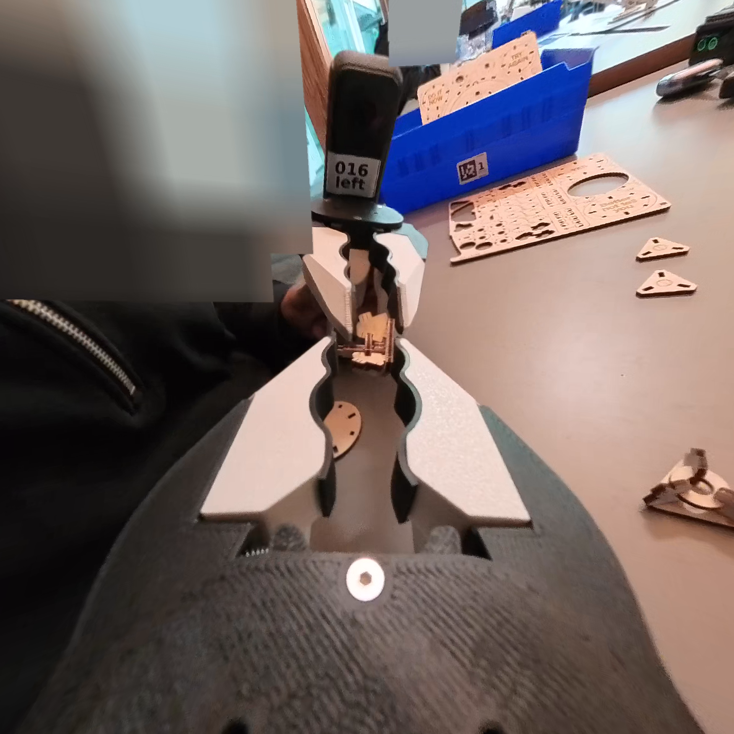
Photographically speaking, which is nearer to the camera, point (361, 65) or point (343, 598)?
point (343, 598)

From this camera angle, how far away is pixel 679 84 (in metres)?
0.41

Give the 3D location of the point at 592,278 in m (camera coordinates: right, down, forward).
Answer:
(0.178, -0.070, 0.243)

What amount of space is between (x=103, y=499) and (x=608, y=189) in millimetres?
506

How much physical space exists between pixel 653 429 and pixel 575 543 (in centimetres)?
14.0

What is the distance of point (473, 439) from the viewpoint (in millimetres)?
81

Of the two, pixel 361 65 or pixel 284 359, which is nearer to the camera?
pixel 361 65

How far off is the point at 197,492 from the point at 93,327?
6.62 inches

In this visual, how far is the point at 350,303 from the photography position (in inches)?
5.65

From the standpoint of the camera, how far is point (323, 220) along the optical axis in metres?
0.21

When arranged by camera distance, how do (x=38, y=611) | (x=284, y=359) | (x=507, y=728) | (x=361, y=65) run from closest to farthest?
(x=507, y=728)
(x=38, y=611)
(x=361, y=65)
(x=284, y=359)

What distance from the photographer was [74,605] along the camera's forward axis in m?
0.16

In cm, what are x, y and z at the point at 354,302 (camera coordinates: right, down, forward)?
(-0.6, -3.1, 14.6)

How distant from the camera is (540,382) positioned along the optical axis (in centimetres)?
19.5

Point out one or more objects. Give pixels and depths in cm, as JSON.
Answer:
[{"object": "punched wooden sheet", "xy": [556, 206], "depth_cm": 33.3}, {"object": "wooden disc", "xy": [343, 431], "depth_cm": 22.5}, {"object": "counter", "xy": [516, 377], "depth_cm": 20.4}]

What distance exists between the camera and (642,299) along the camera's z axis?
8.30 inches

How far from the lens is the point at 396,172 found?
0.45m

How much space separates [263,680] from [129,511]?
0.20m
